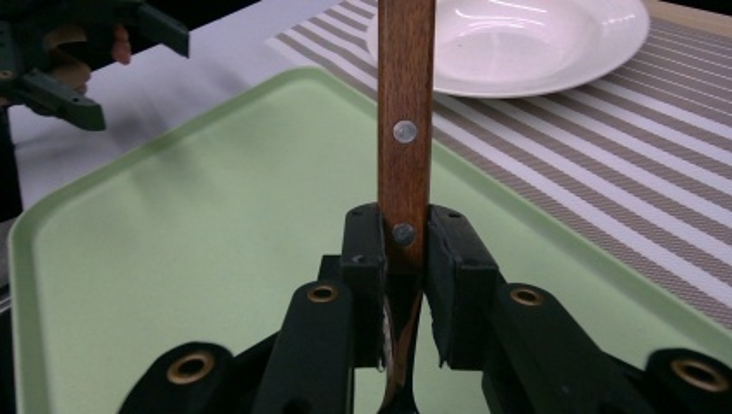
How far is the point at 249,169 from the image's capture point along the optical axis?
0.285m

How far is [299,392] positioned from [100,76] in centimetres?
52.6

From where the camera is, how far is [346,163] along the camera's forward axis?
0.891 ft

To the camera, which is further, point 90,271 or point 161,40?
point 161,40

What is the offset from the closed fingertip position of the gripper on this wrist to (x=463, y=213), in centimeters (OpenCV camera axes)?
(5.0, -0.3, 11.4)

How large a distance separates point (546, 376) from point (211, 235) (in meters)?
0.237

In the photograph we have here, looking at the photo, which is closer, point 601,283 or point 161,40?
point 601,283

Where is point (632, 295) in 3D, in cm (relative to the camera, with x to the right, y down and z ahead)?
(12.7, 4.3, 17.7)

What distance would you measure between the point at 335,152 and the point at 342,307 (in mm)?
225

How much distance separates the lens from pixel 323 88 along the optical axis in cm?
33.6

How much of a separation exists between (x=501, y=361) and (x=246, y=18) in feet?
1.709

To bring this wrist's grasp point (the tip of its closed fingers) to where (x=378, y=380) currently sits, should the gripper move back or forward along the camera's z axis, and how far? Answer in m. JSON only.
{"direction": "forward", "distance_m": 0.063}

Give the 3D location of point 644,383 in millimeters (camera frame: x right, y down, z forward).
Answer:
(42, 26, 55)

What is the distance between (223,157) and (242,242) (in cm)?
9.2

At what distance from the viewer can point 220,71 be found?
0.398 m

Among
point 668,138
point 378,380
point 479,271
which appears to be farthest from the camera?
point 668,138

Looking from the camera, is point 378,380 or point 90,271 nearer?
point 378,380

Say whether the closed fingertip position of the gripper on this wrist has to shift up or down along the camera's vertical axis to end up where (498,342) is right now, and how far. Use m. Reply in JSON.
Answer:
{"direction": "down", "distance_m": 0.019}

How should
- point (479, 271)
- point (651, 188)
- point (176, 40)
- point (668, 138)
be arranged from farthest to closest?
point (176, 40), point (668, 138), point (651, 188), point (479, 271)

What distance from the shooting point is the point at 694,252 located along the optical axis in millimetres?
192

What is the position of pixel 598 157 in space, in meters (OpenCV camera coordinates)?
(0.150, -0.032, 0.241)

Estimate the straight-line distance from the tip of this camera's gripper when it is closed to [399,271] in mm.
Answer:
23

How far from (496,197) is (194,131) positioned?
0.838 feet

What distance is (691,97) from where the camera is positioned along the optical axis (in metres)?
0.263

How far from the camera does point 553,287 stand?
18.9 cm

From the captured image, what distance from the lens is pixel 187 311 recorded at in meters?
0.216

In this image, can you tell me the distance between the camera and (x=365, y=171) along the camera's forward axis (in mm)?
262
